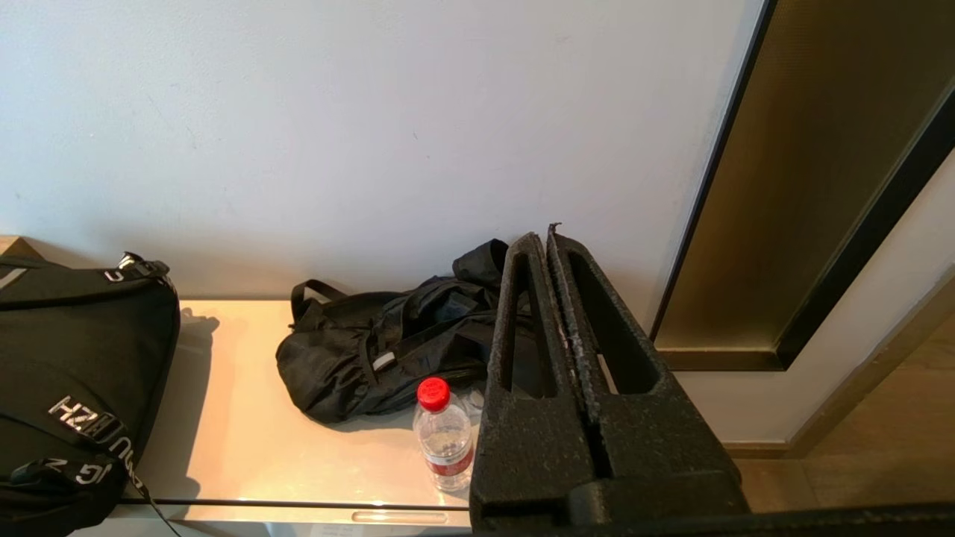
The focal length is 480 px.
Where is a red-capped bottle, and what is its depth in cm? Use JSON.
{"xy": [442, 424], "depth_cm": 50.3}
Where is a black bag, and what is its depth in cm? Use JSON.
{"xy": [87, 319], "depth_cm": 61.5}
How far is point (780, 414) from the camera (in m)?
1.222
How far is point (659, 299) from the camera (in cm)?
83.8
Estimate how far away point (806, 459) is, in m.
1.425
